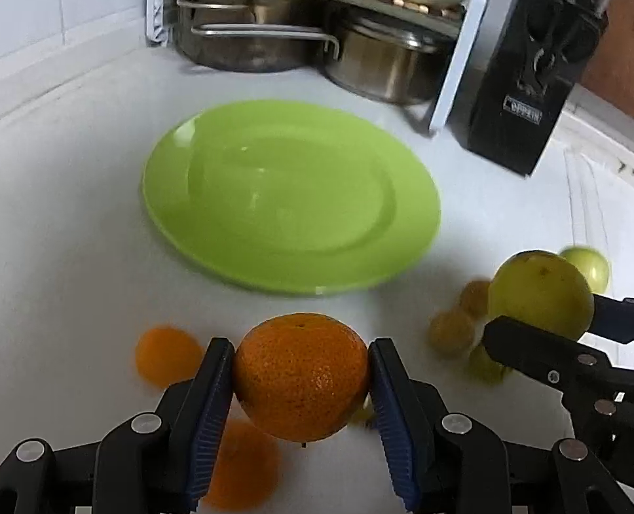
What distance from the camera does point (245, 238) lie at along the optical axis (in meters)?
0.257

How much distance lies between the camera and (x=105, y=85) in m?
0.387

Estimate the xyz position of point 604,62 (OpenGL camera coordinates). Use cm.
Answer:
(38.6, 25.3, -38.6)

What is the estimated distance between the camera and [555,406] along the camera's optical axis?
0.216 metres

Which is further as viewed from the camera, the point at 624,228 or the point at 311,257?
the point at 624,228

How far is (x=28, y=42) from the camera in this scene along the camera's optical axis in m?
0.317

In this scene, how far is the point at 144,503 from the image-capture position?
0.174ft

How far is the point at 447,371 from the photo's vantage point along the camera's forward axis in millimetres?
224

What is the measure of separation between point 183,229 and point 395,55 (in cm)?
31.2

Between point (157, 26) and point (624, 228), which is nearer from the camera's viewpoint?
point (624, 228)

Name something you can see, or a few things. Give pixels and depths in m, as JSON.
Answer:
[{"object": "black knife block", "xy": [535, 64], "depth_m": 0.319}]

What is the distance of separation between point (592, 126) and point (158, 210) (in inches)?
22.94

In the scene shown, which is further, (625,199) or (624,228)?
(625,199)

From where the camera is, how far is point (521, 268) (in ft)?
0.496

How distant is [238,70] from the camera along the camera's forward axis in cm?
44.2

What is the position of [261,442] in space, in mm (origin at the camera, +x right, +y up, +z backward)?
(-22, -76, -152)

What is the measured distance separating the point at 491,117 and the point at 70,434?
441 mm

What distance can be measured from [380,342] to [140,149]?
0.942 ft
